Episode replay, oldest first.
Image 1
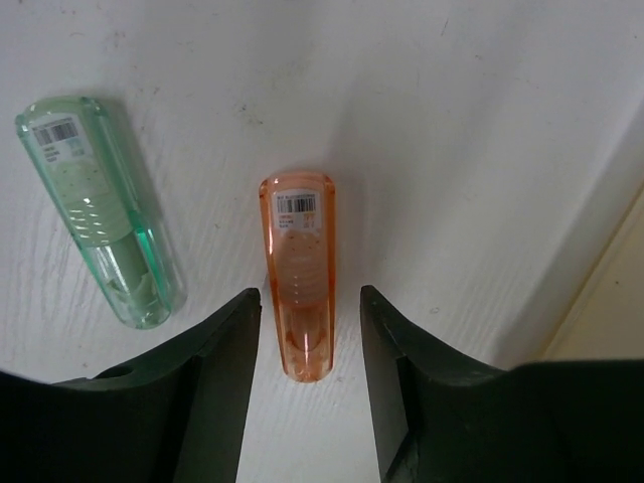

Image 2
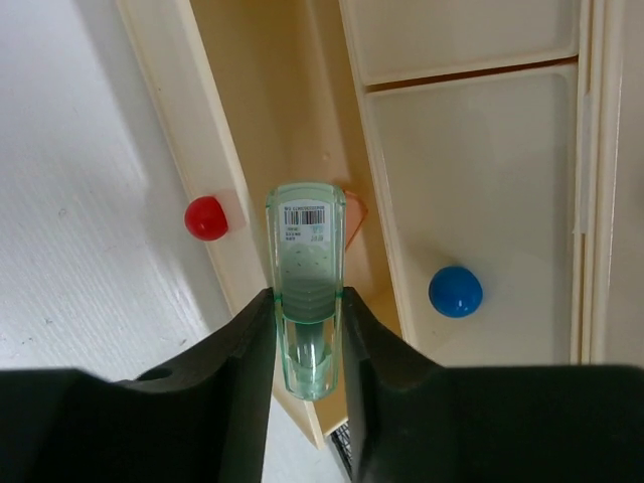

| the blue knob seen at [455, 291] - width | 0.019m |
